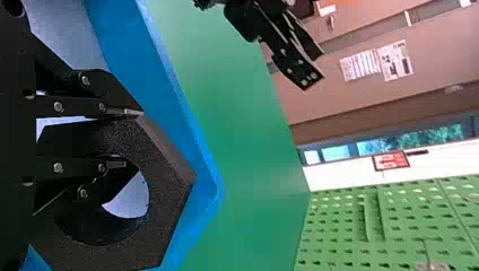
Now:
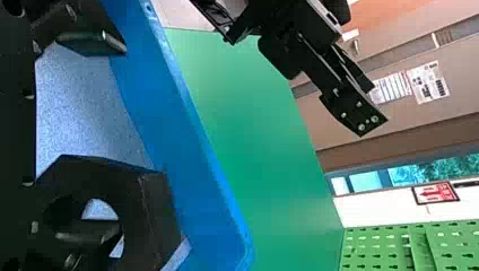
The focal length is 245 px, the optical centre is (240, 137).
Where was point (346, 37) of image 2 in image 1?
[323, 13]
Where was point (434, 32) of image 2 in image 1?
[407, 10]
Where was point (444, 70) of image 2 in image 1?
[410, 49]
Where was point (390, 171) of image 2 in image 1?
[359, 145]
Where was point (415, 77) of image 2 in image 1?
[384, 55]
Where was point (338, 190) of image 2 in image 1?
[310, 160]
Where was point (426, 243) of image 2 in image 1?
[376, 200]
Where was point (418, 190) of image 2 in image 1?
[377, 158]
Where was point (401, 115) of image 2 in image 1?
[370, 91]
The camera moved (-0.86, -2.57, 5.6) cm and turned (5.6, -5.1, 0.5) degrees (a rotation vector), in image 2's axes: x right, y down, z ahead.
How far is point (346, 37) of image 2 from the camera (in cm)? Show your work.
Match in image 1: (323, 13)
Lens distortion: small
Without the rotation = (323, 13) rotated by (-5.6, 5.1, -0.5) degrees = (343, 37)
Disparity in x = 343 - 346 = -3 px, too small to triangulate
Depth by eye ≈ 215.5 cm
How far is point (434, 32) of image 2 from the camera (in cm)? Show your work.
Match in image 1: (407, 10)
Lens distortion: small
Without the rotation = (407, 10) rotated by (-5.6, 5.1, -0.5) degrees = (431, 30)
Disparity in x = 431 - 434 = -3 px, too small to triangulate
Depth by eye ≈ 186.8 cm
